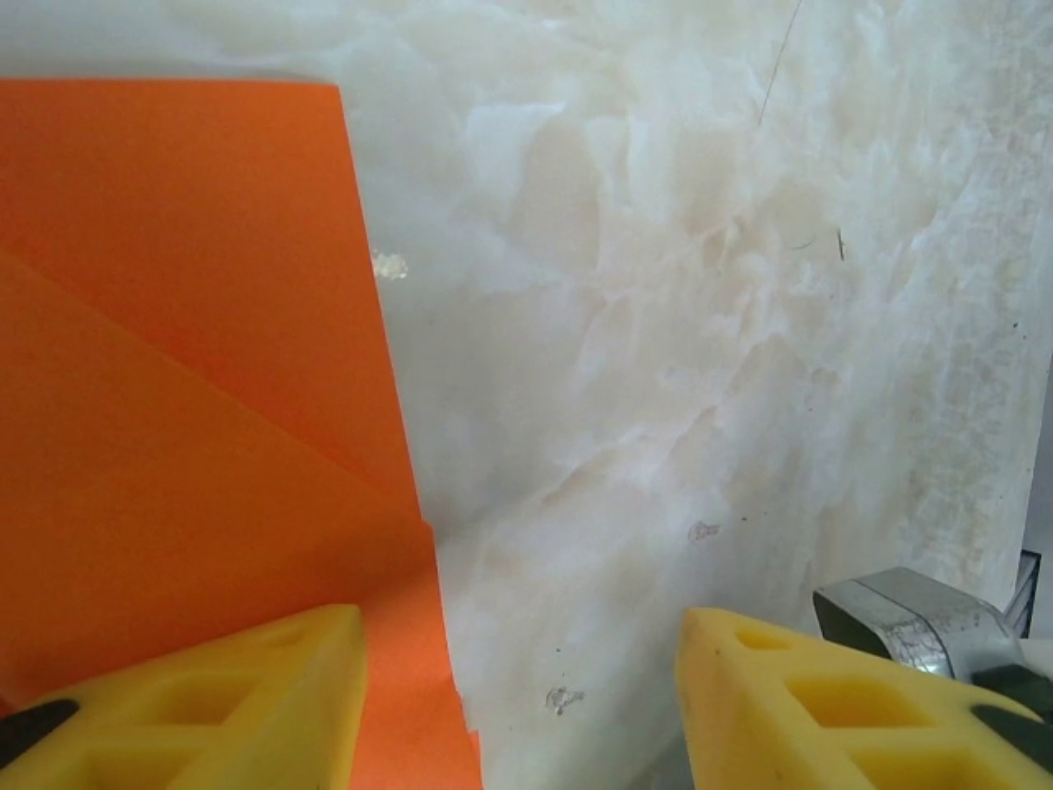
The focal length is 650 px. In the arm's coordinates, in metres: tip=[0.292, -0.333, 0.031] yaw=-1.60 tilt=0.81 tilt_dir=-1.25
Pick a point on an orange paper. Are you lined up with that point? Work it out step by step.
Orange paper: pixel (206, 481)
Spot straight below the gripper: (450, 596)
Offset right in the image: about -0.036 m
Offset up in the image: about 0.028 m
Image right, in the arm's axes = (cos(yaw), sin(yaw)) = (cos(-1.60), sin(-1.60)) = (-0.029, -1.000)
Image up, in the arm's axes = (-sin(yaw), cos(yaw)) = (1.000, -0.029)
Move = offset right * image right + offset up * image up = -0.036 * (-0.029, -1.000) + 0.028 * (1.000, -0.029) = (0.029, 0.035) m
Goal = tip + move = (0.292, -0.333) + (0.029, 0.035) = (0.321, -0.298) m
Length of the move = sqrt(0.029^2 + 0.035^2) = 0.045 m
Lined up (within 0.02 m)? 0.045 >= 0.02, so no
